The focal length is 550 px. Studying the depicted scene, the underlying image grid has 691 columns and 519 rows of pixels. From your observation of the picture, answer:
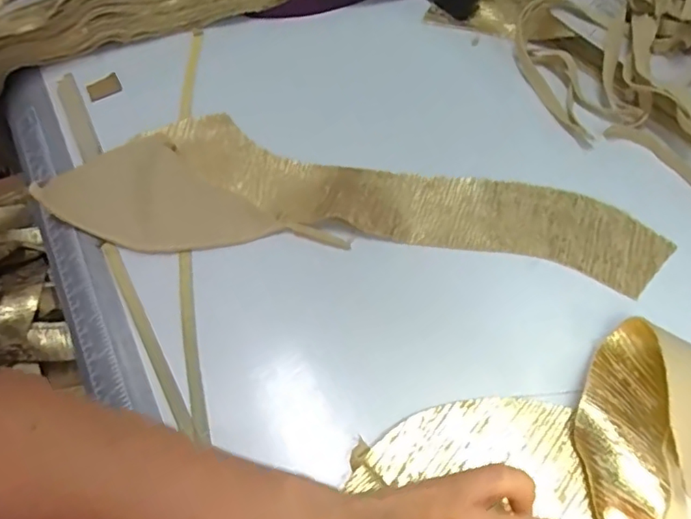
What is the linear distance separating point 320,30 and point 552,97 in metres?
0.200

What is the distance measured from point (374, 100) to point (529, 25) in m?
0.141

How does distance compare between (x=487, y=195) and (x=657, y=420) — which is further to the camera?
(x=487, y=195)

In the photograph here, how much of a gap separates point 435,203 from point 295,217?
9.4 cm

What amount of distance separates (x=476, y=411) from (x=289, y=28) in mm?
346

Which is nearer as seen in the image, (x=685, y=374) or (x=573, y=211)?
(x=685, y=374)

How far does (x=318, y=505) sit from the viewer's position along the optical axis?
0.771ft

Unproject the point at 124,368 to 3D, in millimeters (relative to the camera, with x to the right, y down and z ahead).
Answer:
(-130, 64, 322)

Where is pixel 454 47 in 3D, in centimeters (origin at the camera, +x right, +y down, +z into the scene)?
(9.1, -17.6, 45.7)

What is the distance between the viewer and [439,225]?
1.173ft

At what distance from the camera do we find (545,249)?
1.145 feet

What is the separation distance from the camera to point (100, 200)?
381mm

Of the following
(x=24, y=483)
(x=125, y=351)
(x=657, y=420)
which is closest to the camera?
(x=24, y=483)

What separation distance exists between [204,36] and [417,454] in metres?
0.376

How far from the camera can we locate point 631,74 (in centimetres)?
38.5

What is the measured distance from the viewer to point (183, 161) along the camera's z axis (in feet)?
1.291

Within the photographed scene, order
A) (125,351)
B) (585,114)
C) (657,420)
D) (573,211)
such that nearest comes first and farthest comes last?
(657,420), (125,351), (573,211), (585,114)

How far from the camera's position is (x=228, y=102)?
0.495 m

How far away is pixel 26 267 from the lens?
0.633 m

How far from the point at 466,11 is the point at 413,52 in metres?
0.054

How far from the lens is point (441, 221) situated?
0.359m

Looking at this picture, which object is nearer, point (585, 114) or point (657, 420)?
point (657, 420)

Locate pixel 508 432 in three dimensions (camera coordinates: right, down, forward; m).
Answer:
(0.088, 0.093, 0.297)
